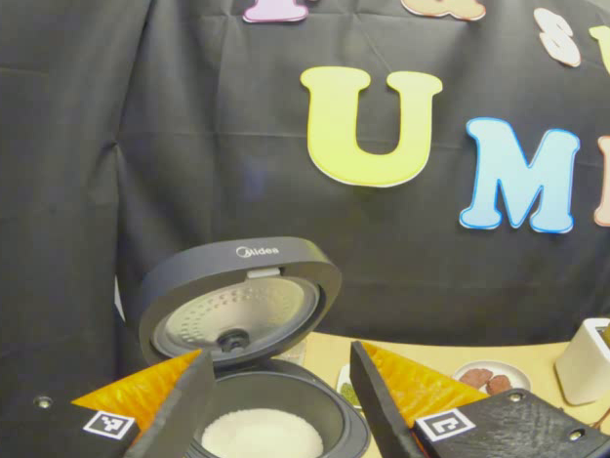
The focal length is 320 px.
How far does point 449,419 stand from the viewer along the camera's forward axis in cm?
7.3

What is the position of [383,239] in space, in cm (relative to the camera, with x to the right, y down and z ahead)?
(20.0, 3.3, 78.1)

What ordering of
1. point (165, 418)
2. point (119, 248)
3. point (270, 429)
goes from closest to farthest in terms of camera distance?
1. point (165, 418)
2. point (270, 429)
3. point (119, 248)

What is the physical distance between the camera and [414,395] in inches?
3.92

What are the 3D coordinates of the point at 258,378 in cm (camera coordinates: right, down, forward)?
(-6.9, 26.5, 43.0)

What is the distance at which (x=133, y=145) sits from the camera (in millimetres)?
814

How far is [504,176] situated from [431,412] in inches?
31.55

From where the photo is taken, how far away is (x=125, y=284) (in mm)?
934

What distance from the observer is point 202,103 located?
0.787 m

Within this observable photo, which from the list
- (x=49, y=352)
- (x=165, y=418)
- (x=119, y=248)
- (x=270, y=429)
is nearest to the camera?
(x=165, y=418)

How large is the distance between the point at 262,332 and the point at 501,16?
1075 millimetres

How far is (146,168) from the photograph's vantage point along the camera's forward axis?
832 mm

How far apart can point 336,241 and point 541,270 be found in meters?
0.623

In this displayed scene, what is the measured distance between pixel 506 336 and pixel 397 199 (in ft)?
1.986

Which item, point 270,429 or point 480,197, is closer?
point 270,429

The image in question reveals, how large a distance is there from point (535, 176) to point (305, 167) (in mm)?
641

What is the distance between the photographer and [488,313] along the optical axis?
2.493ft

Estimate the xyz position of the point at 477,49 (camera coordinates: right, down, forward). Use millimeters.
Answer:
(485, -537, 617)

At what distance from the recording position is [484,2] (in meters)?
0.546

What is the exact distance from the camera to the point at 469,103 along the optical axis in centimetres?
66.7

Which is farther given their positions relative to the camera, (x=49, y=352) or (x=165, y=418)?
(x=49, y=352)

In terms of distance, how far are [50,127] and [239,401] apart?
2.712 ft
